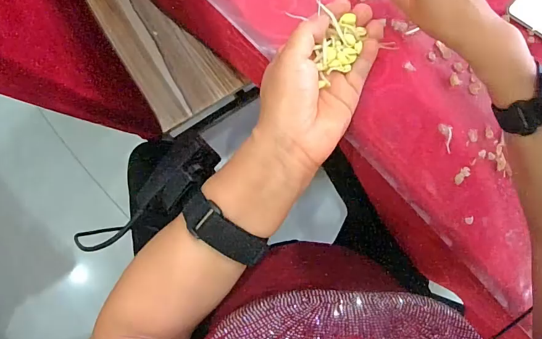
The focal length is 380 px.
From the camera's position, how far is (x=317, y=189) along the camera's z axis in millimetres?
1031

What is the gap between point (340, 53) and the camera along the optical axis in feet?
0.92

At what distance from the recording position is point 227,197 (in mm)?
260

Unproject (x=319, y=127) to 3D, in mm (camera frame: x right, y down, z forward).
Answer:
(33, -29, 260)

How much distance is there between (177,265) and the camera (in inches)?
10.02

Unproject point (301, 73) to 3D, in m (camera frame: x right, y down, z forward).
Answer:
(0.021, -0.065, 0.252)

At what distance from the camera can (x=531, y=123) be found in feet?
0.76

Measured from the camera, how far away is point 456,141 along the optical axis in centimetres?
32.2

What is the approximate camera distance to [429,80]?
0.32m

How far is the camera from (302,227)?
104.1cm

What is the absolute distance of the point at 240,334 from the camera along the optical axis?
24.2cm

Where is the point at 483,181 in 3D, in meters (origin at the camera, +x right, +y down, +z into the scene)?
(0.202, 0.017, 0.322)

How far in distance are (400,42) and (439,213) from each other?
0.16m
